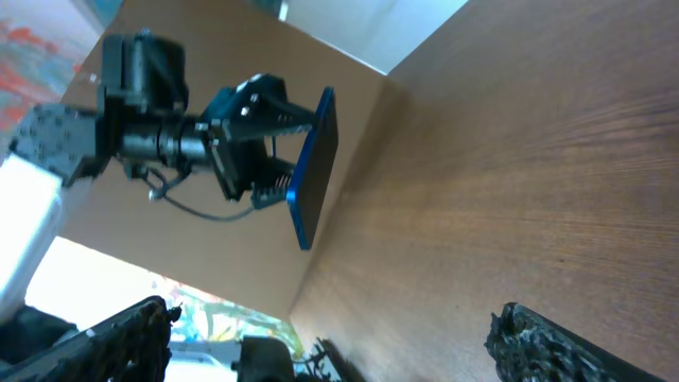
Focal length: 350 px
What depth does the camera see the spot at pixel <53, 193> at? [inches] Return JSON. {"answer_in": 12.7}
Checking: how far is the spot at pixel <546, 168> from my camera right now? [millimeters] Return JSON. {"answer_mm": 323}
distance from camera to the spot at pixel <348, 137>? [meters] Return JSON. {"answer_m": 1.050}
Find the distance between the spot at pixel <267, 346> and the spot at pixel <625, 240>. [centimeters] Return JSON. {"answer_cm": 38.4}
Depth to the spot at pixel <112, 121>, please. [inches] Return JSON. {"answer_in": 13.0}
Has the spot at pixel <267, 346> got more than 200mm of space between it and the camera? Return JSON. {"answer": true}
